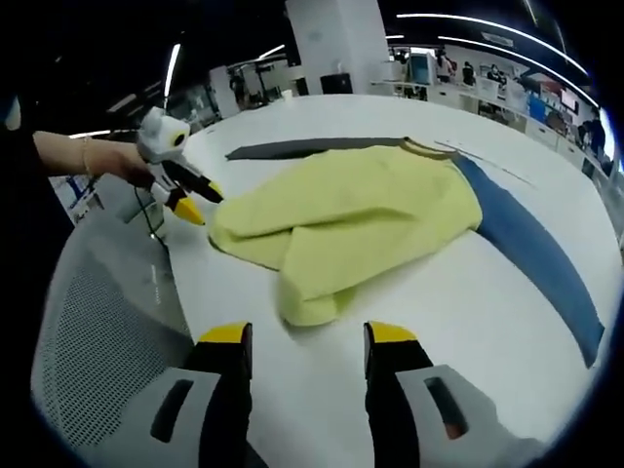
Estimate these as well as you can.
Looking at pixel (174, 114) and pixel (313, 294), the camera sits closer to pixel (313, 294).
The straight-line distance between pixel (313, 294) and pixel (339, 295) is 0.037 m.
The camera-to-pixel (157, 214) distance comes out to 1.215 m.
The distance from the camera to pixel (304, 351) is 0.147 m.
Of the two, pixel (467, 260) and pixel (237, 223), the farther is pixel (237, 223).
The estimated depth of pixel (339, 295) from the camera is 0.178 m.
